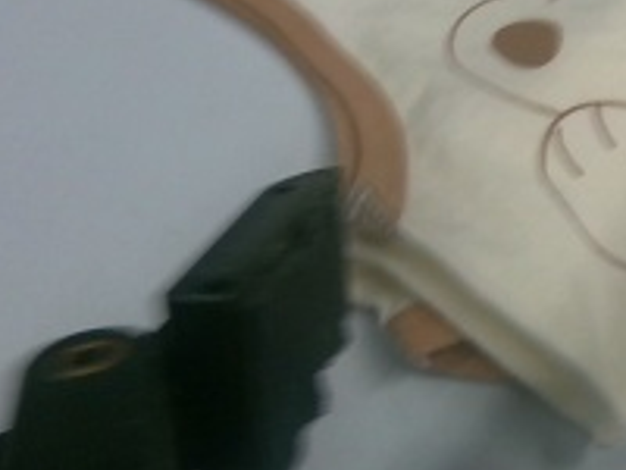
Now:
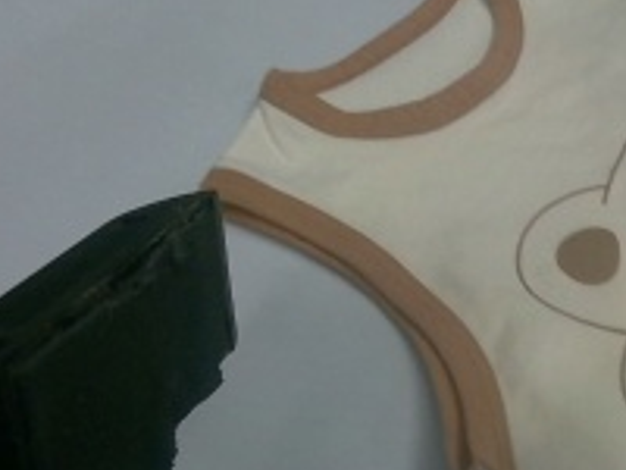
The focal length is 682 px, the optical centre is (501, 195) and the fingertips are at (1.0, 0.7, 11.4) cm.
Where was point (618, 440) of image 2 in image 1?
[525, 203]
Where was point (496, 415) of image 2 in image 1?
[396, 160]
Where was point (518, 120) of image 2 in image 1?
out of view
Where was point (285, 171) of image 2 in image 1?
out of view
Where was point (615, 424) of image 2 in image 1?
[525, 189]
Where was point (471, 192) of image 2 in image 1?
out of view
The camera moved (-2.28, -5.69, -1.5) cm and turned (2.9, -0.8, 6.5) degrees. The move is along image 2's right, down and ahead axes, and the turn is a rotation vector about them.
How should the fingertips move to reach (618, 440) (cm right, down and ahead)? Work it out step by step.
Match in image 1: (525, 203)
Lens distortion: small
Without the rotation = (525, 203) rotated by (-2.9, 0.8, -6.5) degrees = (537, 234)
Disparity in y = 234 - 440 = -206 px
Pixels from centre = 234 - 195 = 39 px
Depth = (focal length * move down - pixels from centre * move ahead) / disparity = (682 * (-5.69) - 39 * (-1.5)) / (-206) = (-3880.58 - (-58.5)) / (-206) = -3822.08 / (-206) = 18.6 cm
Right of the camera = (x - centre x) * depth / focal length = (618 - 501) * 18.6 / 682 = 3.2 cm
Down from the camera = (y - centre y) * depth / focal length = (440 - 195) * 18.6 / 682 = 6.7 cm
From the fingertips = (right, down, depth) - fingertips = (3.2, 6.7, 18.6) - (1.0, 0.7, 11.4) = (2.2, 6.0, 7.2) cm
Between the fingers? no
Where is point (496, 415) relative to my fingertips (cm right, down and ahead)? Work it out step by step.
Match in image 1: (396, 160)
Lens distortion: small
Without the rotation = (396, 160) rotated by (-2.9, 0.8, -6.5) degrees = (404, 206)
Disparity in y = 206 - 415 = -209 px
Pixels from centre = 206 - 195 = 11 px
Depth = (focal length * move down - pixels from centre * move ahead) / disparity = (682 * (-5.69) - 11 * (-1.5)) / (-209) = (-3880.58 - (-16.5)) / (-209) = -3864.08 / (-209) = 18.5 cm
Right of the camera = (x - centre x) * depth / focal length = (496 - 501) * 18.5 / 682 = -0.1 cm
Down from the camera = (y - centre y) * depth / focal length = (415 - 195) * 18.5 / 682 = 6.0 cm
From the fingertips = (right, down, depth) - fingertips = (-0.1, 6.0, 18.5) - (1.0, 0.7, 11.4) = (-1.1, 5.3, 7.1) cm
Between the fingers? no
